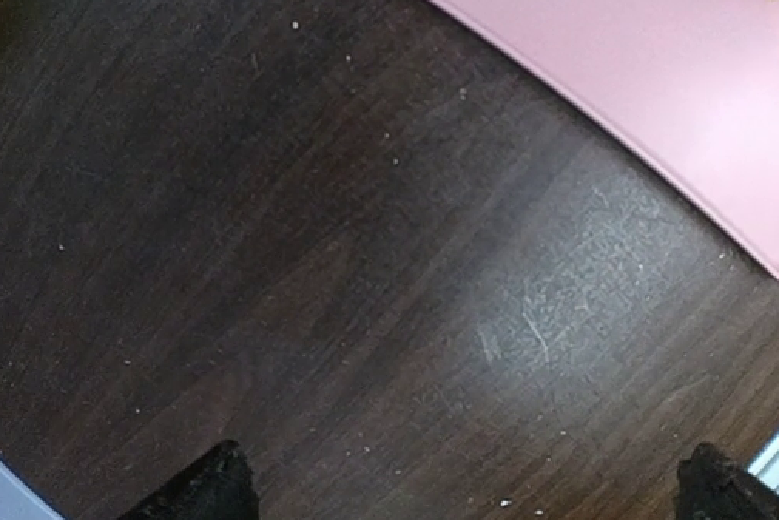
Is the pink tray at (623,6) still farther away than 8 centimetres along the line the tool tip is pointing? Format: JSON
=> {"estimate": true}
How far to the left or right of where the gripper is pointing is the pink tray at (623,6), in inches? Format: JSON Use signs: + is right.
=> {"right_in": 2.8}
